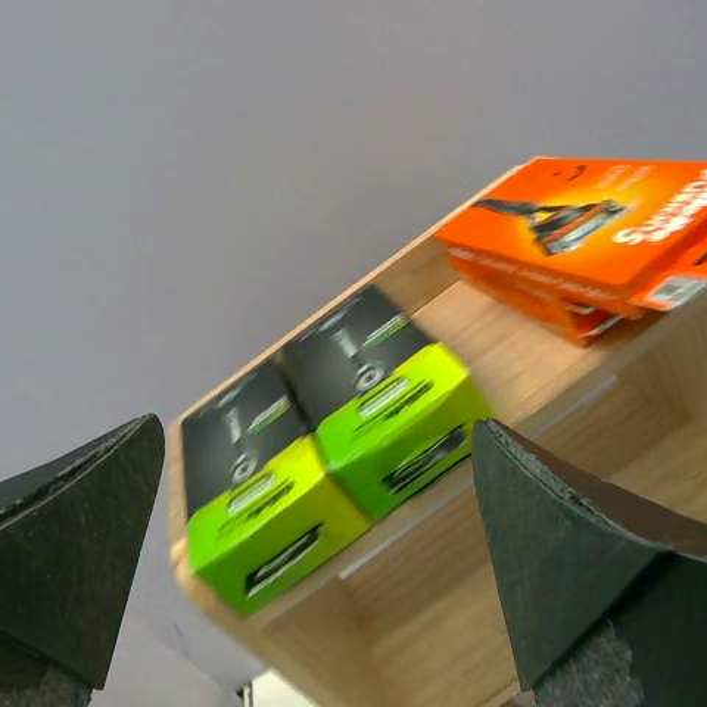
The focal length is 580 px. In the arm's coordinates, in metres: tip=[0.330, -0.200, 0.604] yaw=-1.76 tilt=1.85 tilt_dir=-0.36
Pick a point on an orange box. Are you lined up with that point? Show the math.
Orange box: at (625, 236)
Spot straight below the gripper: (496, 661)
Gap right in the picture ~ 0.128 m
Gap up in the picture ~ 0.179 m
Picture right, in the arm's axes = (cos(yaw), sin(yaw)) = (cos(-1.76), sin(-1.76)) = (-0.188, -0.982)
Picture up, in the arm's axes = (-sin(yaw), cos(yaw)) = (0.982, -0.188)
Move = gap right * picture right + gap up * picture up = 0.128 * (-0.188, -0.982) + 0.179 * (0.982, -0.188) = (0.152, -0.159) m
New position = tip + move = (0.330, -0.200) + (0.152, -0.159) = (0.482, -0.359) m
Distance to move = sqrt(0.152**2 + (-0.159)**2) = 0.220 m
Lined up (within 0.02 m)? 0.220 >= 0.02, so no
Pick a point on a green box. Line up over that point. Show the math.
Green box: at (392, 404)
Spot straight below the gripper: (496, 661)
Gap right in the picture ~ -0.026 m
Gap up in the picture ~ 0.164 m
Picture right, in the arm's axes = (cos(yaw), sin(yaw)) = (cos(-1.76), sin(-1.76)) = (-0.188, -0.982)
Picture up, in the arm's axes = (-sin(yaw), cos(yaw)) = (0.982, -0.188)
Move = gap right * picture right + gap up * picture up = -0.026 * (-0.188, -0.982) + 0.164 * (0.982, -0.188) = (0.166, -0.005) m
New position = tip + move = (0.330, -0.200) + (0.166, -0.005) = (0.496, -0.205) m
Distance to move = sqrt(0.166**2 + (-0.005)**2) = 0.166 m
Already lined up (within 0.02 m)? 0.166 >= 0.02, so no
